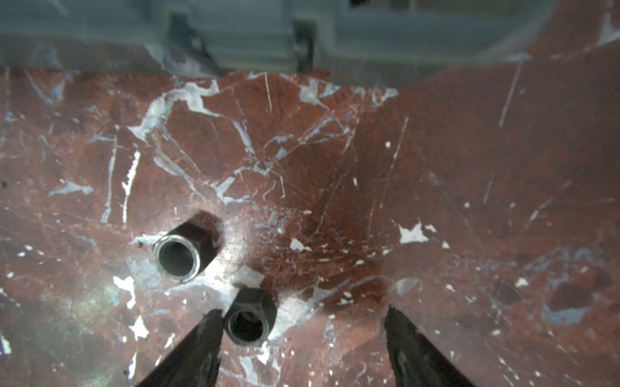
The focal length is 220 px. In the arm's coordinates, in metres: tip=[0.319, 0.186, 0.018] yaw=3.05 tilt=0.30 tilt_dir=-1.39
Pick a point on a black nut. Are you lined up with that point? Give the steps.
Black nut: pixel (250, 316)
Where the gripper would land: (301, 304)
Offset right in the image ≈ -0.024 m
Offset up in the image ≈ -0.004 m
Image right, in the arm's axes = (cos(yaw), sin(yaw)) = (cos(3.05), sin(3.05)) = (-0.996, 0.091)
Image up, in the arm's axes = (-sin(yaw), cos(yaw)) = (-0.091, -0.996)
Move = offset right · image right + offset up · image up = -0.024 · (-0.996, 0.091) + (-0.004) · (-0.091, -0.996) = (0.024, 0.002) m
Target = tip + move = (0.319, 0.186) + (0.024, 0.002) = (0.343, 0.188) m
Length of the move = √(0.024² + 0.002²) = 0.024 m
Lined up (within 0.02 m)? 0.024 ≥ 0.02, so no
